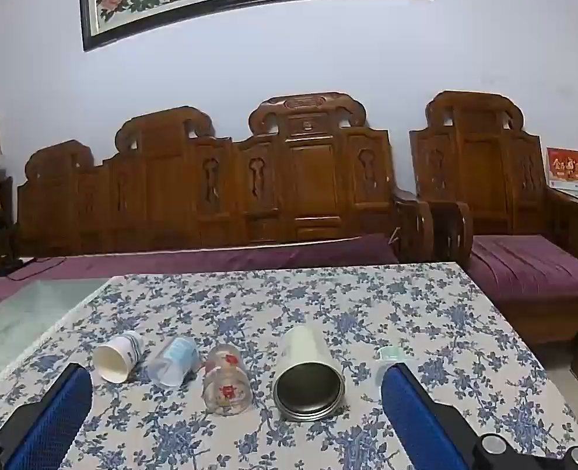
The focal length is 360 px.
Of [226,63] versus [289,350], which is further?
[226,63]

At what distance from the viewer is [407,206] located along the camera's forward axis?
1149 mm

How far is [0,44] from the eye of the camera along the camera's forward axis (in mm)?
1578

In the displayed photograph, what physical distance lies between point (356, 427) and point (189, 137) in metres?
1.530

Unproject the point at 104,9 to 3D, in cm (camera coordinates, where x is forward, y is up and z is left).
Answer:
(149.6, 127.4, 93.9)

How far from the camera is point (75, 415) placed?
0.273ft

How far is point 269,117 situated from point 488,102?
1.047 m

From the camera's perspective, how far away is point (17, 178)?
180.5cm

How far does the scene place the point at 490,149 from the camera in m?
1.457

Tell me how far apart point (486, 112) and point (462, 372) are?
1.409 metres

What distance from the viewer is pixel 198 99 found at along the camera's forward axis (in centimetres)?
160.9

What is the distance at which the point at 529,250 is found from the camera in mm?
1183

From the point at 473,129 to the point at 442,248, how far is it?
72.2 cm

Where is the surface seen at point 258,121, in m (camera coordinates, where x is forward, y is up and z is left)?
(1.586, 0.519, 0.130)

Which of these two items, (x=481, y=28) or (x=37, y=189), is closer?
(x=481, y=28)

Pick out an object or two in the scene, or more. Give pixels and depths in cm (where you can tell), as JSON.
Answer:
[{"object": "small pale green cup", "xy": [391, 355], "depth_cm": 46.9}, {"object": "white paper cup", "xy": [118, 357], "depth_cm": 49.6}, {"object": "cream steel-lined mug", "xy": [309, 371]}, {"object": "clear plastic cup", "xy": [173, 361]}]

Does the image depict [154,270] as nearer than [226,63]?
Yes

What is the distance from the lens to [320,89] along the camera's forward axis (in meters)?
1.546
